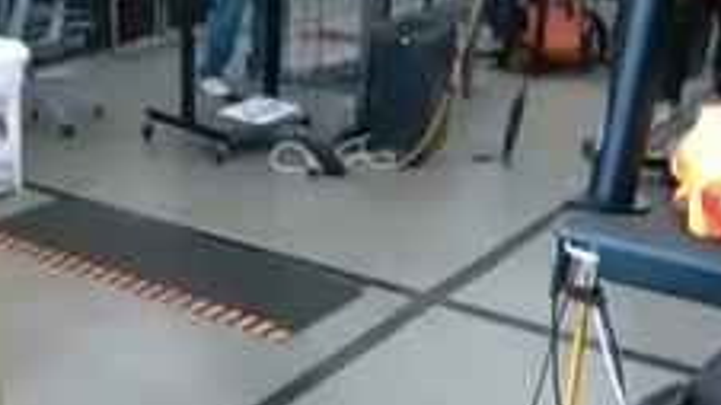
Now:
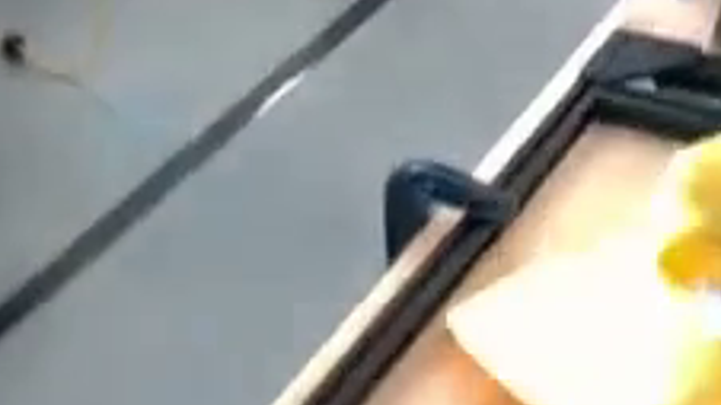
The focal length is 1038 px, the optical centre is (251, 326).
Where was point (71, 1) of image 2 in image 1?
out of view
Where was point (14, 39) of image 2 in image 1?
out of view
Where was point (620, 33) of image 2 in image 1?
out of view
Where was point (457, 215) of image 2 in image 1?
out of view
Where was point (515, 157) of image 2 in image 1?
out of view
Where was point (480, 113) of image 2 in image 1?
out of view
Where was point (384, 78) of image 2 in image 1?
out of view
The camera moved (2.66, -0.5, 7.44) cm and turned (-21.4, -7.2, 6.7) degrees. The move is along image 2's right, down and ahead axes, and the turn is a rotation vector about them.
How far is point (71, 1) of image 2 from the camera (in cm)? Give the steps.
In image 1: out of view, so can't triangulate
Estimated depth ≈ 281.1 cm
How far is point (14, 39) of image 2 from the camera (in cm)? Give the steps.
In image 1: out of view, so can't triangulate
Estimated depth ≈ 267.7 cm
